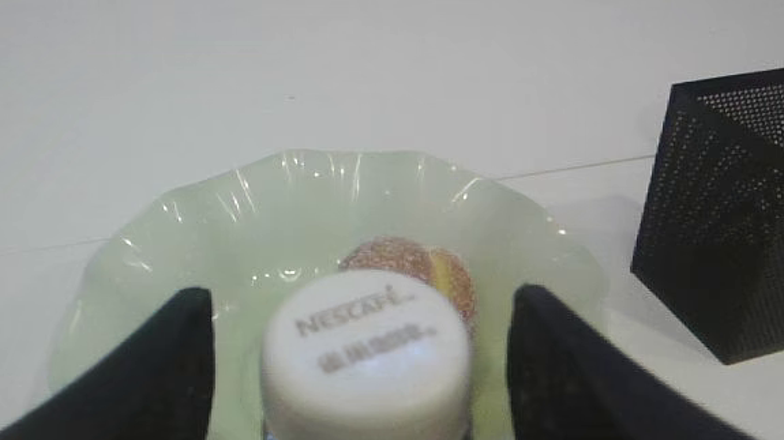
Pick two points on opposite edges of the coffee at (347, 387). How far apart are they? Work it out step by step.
True size ≈ 3.0 cm
Endpoints: (261, 387), (471, 387)
Size in pixels = 471 - 261 = 210 px
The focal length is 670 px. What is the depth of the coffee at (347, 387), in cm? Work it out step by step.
Distance from the camera = focal length * true size / size in pixels = 670 * 3.0 / 210 = 9.6 cm
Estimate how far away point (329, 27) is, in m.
0.71
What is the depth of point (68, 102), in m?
0.56
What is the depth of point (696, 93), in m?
0.31
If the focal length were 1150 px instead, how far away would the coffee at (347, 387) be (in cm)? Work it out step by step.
Distance from the camera = focal length * true size / size in pixels = 1150 * 3.0 / 210 = 16.4 cm
